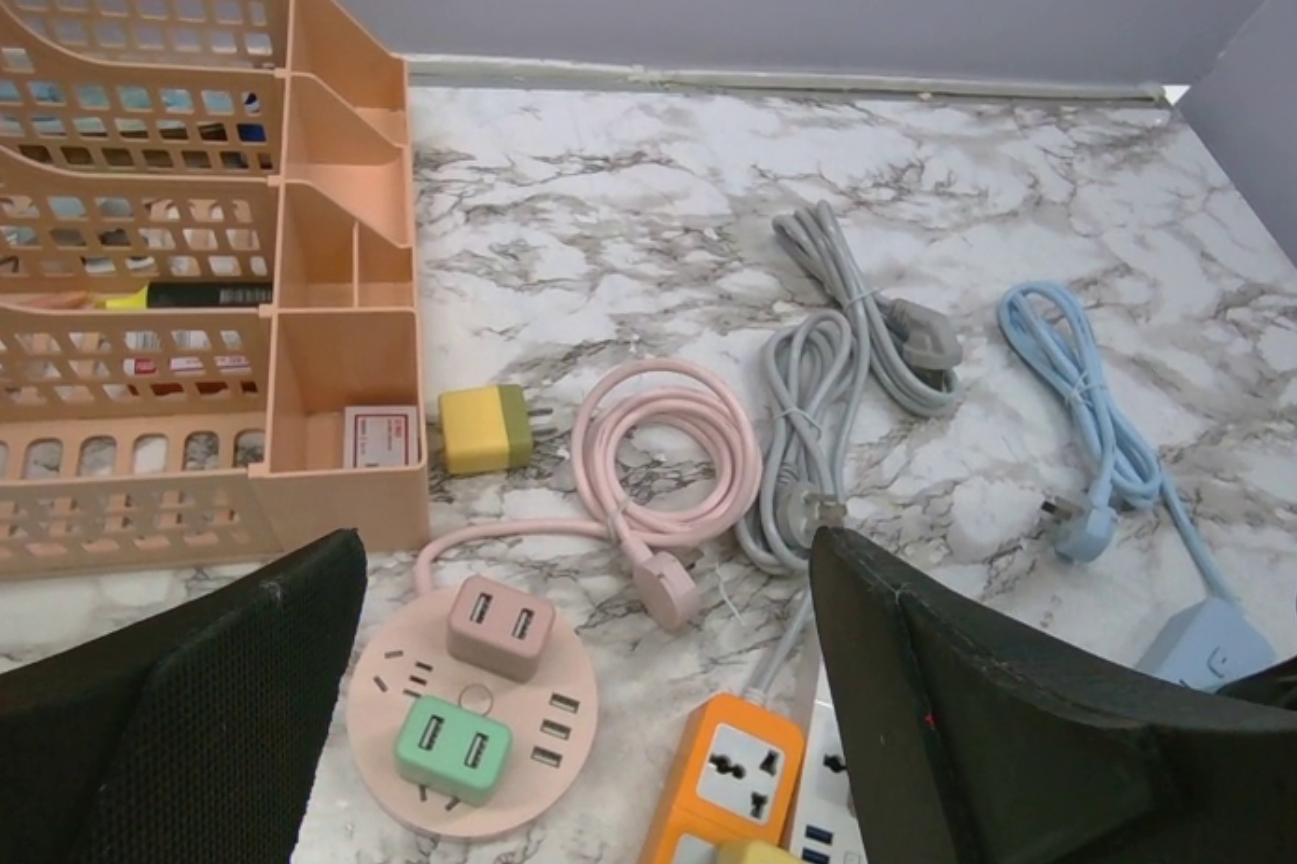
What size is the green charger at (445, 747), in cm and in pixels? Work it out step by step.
Real size ≈ 4.0 cm
Edge pixels: (401, 731), (502, 769)
Size in the image = √((502 − 401)² + (769 − 731)²) = 108 px
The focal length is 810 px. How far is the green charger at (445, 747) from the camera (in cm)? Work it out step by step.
Distance = focal length × real size / size in the image = 810 × 4.0 / 108 = 30.0 cm
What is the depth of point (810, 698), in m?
0.384
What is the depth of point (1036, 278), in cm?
59.9
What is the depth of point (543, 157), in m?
0.562
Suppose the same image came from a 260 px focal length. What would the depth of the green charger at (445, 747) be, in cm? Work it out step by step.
Distance = focal length × real size / size in the image = 260 × 4.0 / 108 = 9.6 cm
